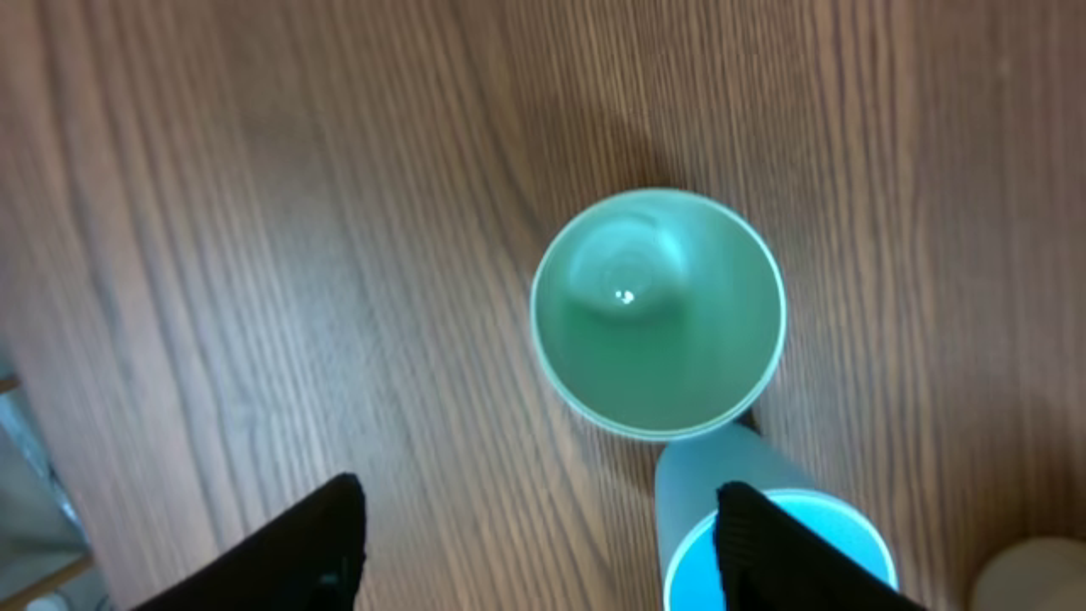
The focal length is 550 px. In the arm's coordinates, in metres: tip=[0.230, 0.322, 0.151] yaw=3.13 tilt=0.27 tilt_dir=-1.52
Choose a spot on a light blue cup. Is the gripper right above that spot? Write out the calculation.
Light blue cup: at (722, 457)
Spot straight below the gripper: (547, 373)
Offset right in the picture ≈ 0.070 m
Offset up in the picture ≈ -0.047 m
Picture right, in the arm's axes = (cos(yaw), sin(yaw)) = (cos(3.13), sin(3.13)) = (-1.000, 0.012)
Picture up, in the arm's axes = (-sin(yaw), cos(yaw)) = (-0.012, -1.000)
Move = offset right · picture right + offset up · picture up = 0.070 · (-1.000, 0.012) + (-0.047) · (-0.012, -1.000) = (-0.069, 0.048) m
New position = tip + move = (0.230, 0.322) + (-0.069, 0.048) = (0.161, 0.370) m
Length of the move = √((-0.069)² + 0.048²) = 0.084 m
Lined up (within 0.02 m)? 0.084 ≥ 0.02, so no
